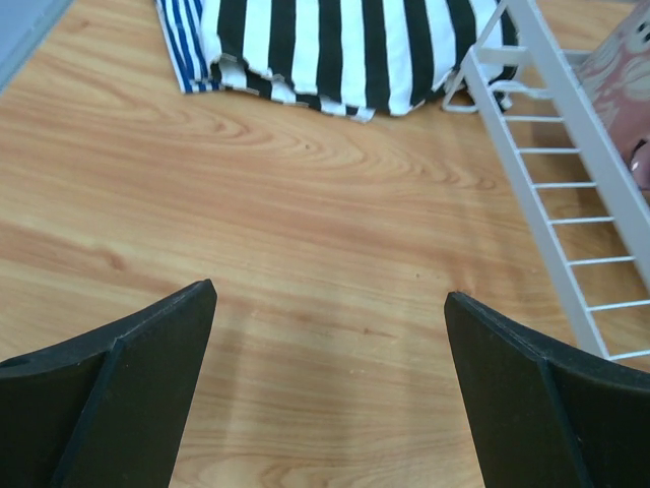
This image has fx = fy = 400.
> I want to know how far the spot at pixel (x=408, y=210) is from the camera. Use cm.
About 27.2 cm
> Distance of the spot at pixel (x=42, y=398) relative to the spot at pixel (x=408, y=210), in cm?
About 23.7 cm
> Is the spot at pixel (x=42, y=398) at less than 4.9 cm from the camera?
No
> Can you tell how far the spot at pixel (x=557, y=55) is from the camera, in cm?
About 19.6 cm
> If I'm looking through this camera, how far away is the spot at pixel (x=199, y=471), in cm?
About 18.6 cm
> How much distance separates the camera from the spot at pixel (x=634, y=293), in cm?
About 27.5 cm
